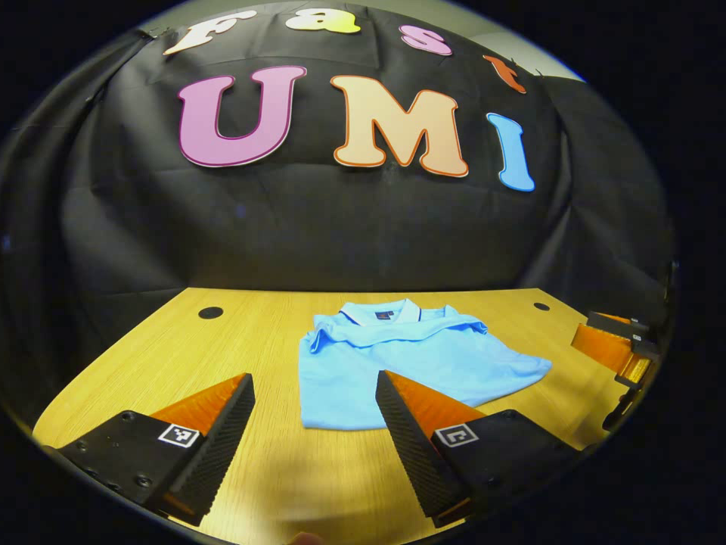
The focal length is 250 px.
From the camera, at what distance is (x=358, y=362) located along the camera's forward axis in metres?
0.313

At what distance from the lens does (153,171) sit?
351 millimetres

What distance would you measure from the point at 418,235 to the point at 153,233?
64.3 cm

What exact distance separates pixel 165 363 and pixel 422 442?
1.145 feet

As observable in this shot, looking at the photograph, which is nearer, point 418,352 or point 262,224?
point 418,352

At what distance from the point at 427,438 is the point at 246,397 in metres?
0.097

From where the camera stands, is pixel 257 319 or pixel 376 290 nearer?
pixel 257 319

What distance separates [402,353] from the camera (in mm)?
340

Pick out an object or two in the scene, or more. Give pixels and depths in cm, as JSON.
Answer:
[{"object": "wooden table", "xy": [160, 371], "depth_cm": 21.6}, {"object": "light blue polo shirt", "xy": [409, 363], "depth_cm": 31.6}]

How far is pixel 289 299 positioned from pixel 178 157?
0.460 metres

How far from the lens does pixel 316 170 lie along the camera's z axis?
462mm

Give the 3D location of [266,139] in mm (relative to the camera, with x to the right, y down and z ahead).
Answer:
(-186, -321, 408)

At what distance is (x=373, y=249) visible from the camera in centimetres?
55.0

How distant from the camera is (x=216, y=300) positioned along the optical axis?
0.455 meters

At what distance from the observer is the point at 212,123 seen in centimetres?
35.8

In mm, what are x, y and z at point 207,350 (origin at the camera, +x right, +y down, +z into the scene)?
(-227, 135, 290)

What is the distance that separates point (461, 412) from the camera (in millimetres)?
89

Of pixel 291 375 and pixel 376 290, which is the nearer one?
pixel 291 375
